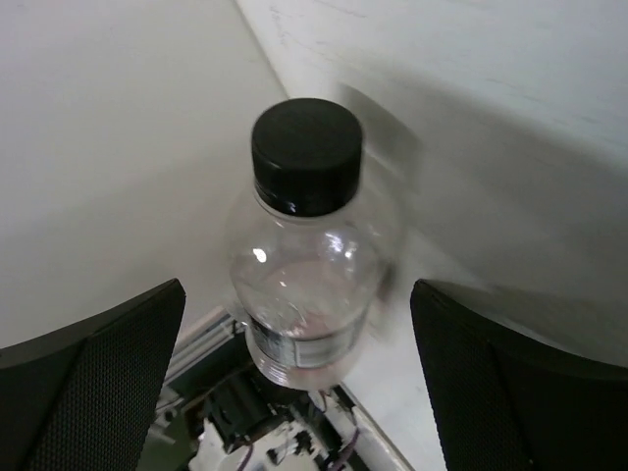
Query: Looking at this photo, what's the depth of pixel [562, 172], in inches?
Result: Approximately 2.7in
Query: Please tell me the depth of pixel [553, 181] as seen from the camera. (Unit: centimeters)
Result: Approximately 7.2cm
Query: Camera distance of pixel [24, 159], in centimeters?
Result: Approximately 11.6cm
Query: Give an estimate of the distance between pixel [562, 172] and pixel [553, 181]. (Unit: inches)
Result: Approximately 0.1in
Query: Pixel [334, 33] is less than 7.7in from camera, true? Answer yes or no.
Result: Yes
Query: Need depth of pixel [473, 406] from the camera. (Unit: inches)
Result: Approximately 3.6in
